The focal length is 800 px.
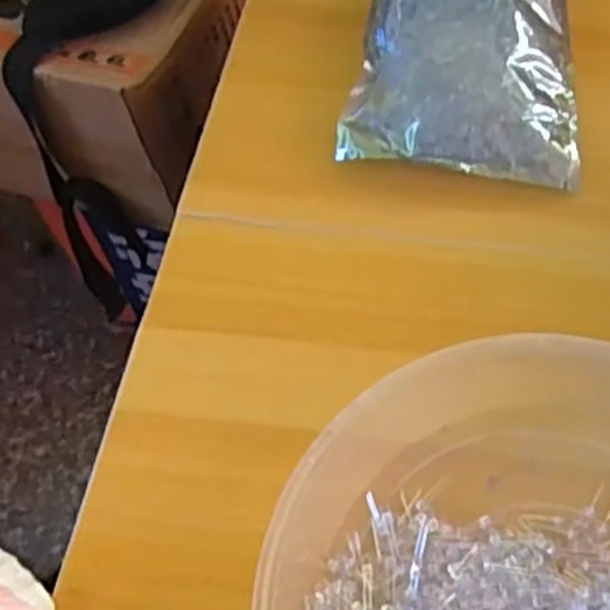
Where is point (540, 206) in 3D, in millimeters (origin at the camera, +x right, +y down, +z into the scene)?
(128, -54, 428)

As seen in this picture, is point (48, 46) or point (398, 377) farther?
point (48, 46)

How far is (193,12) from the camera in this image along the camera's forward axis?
62.5cm

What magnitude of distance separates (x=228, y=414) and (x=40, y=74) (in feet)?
1.087

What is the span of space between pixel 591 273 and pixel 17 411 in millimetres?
782

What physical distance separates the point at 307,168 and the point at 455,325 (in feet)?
0.403

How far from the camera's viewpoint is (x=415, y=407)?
356 mm

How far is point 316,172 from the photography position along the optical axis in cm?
44.5

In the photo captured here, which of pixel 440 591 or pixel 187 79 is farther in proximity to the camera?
pixel 187 79

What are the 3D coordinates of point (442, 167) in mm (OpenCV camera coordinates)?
(76, -76, 439)

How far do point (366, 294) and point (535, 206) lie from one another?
0.108 metres

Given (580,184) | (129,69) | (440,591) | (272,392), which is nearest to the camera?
(440,591)

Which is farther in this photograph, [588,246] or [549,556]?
[588,246]

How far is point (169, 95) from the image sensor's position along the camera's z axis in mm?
621

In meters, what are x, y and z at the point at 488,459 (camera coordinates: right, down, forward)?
(0.085, 0.072, 0.361)

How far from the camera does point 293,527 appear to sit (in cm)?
32.3

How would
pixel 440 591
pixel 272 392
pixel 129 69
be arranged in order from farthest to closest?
1. pixel 129 69
2. pixel 272 392
3. pixel 440 591

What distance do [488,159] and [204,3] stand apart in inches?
11.83

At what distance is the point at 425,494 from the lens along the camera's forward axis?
0.354m

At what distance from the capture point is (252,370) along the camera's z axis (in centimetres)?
39.2

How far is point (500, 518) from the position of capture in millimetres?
344

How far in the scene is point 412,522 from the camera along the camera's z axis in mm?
348

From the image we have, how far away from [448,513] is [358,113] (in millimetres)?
229
